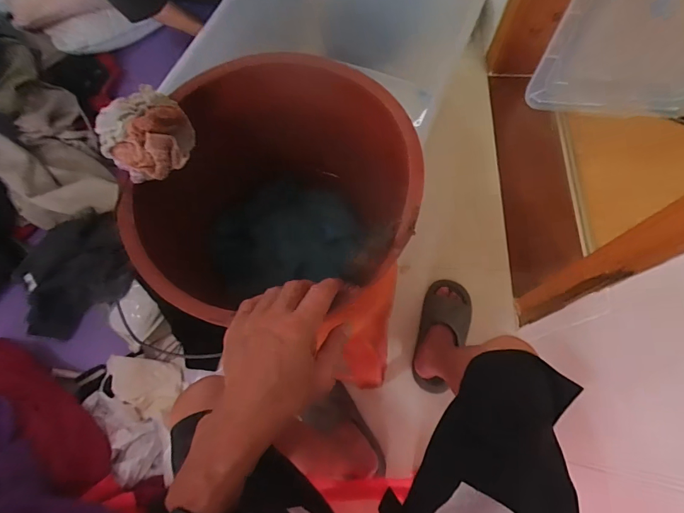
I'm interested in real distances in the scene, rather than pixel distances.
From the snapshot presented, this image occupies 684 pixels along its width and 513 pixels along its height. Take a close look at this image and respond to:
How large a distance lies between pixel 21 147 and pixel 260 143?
82.1cm

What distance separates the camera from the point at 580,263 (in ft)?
2.489

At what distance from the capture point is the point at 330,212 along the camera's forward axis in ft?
2.229

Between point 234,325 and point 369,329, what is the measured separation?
0.342m

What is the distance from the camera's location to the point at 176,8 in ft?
3.546

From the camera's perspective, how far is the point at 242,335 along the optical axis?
34.0 centimetres

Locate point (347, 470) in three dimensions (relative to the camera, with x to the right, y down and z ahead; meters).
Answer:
(0.012, 0.443, 0.828)

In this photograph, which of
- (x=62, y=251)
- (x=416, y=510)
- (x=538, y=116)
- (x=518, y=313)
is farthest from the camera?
(x=538, y=116)

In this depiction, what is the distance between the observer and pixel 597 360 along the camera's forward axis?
703mm

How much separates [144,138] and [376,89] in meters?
0.259

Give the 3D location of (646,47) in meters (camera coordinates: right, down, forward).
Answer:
(0.829, -0.569, 1.091)

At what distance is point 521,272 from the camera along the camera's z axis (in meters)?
1.110

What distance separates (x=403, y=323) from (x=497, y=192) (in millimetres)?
494

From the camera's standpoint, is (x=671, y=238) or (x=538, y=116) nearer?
(x=671, y=238)

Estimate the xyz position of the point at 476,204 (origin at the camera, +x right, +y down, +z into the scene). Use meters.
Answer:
(0.397, -0.154, 1.186)

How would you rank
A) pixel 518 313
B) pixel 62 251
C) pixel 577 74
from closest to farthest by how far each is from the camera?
pixel 62 251
pixel 518 313
pixel 577 74

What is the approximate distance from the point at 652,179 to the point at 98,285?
1.708 m

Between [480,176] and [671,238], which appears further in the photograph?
[480,176]

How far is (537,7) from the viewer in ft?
3.688

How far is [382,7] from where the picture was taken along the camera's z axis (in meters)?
1.236

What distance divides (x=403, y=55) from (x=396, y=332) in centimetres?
86.2

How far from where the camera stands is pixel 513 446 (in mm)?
477

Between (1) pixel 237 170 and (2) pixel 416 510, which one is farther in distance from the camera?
(1) pixel 237 170
